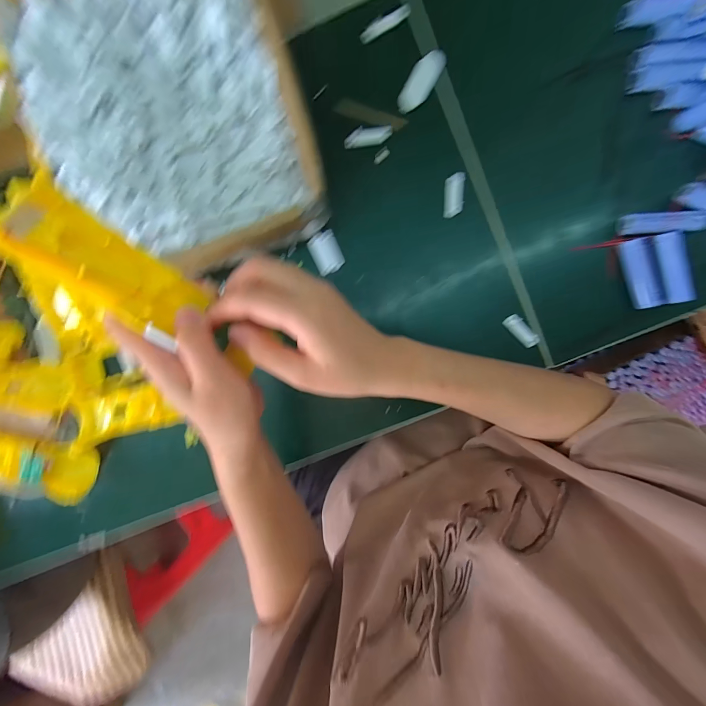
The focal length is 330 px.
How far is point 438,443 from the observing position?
1.250 ft

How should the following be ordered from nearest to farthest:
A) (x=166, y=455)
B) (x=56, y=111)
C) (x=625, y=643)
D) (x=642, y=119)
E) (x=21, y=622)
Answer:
(x=625, y=643) → (x=56, y=111) → (x=642, y=119) → (x=166, y=455) → (x=21, y=622)

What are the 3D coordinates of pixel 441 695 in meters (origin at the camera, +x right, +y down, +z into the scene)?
(0.048, 0.185, 0.179)

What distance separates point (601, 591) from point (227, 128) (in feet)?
1.372

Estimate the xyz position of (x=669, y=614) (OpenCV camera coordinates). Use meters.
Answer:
(0.145, 0.120, 0.152)

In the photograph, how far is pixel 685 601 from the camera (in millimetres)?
154

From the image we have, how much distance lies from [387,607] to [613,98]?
479 mm

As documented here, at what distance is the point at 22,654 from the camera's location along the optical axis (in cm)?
68.2

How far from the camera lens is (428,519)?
0.281 m

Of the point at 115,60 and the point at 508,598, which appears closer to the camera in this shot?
the point at 508,598

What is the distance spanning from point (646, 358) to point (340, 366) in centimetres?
86.6

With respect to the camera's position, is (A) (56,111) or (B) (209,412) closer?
(B) (209,412)

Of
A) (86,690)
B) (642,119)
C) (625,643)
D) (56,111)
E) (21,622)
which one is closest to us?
(625,643)

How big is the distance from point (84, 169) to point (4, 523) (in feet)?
1.349

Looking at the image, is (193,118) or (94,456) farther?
(94,456)

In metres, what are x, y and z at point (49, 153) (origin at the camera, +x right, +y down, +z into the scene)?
(-0.240, -0.158, 0.263)

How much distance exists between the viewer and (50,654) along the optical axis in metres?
0.684

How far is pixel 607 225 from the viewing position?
1.056 ft

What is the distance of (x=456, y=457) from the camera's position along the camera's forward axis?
34.6 centimetres

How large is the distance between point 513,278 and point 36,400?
1.657 ft

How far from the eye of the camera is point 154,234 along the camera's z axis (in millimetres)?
275

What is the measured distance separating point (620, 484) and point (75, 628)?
3.298 ft

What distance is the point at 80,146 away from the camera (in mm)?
264
